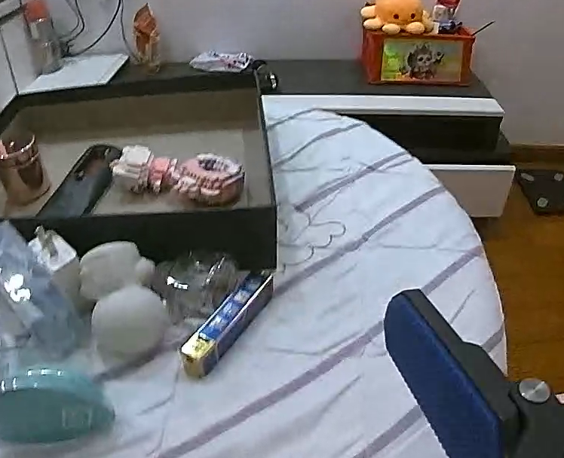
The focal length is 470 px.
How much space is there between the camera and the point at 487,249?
4.422ft

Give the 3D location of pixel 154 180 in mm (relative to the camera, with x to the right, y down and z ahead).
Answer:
(-110, -41, 391)

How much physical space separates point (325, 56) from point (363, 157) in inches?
45.85

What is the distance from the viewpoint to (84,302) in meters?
0.287

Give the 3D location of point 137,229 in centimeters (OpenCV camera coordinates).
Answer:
(-9.5, 0.1, 29.8)

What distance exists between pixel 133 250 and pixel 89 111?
10.63 inches

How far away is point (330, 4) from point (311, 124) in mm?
1076

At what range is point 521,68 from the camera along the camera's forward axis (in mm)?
1484

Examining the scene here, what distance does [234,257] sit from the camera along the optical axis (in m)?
0.322

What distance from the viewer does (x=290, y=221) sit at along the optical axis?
373 mm

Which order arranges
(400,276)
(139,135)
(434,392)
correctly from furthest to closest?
(139,135) > (400,276) > (434,392)

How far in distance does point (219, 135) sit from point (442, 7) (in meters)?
1.192

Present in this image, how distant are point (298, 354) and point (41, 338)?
155 millimetres

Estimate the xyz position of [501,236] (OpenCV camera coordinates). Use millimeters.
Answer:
(713, 46, 1387)

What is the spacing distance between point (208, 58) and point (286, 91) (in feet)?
1.092

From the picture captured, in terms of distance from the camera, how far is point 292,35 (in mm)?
1435

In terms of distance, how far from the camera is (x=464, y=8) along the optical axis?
1.359 m

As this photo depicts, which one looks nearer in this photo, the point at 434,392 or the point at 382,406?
the point at 434,392

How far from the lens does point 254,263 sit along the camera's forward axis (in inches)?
12.89

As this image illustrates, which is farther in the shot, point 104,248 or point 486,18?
point 486,18

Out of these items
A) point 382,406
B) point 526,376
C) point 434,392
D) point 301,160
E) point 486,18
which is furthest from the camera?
point 486,18

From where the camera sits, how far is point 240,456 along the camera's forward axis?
22.3 centimetres
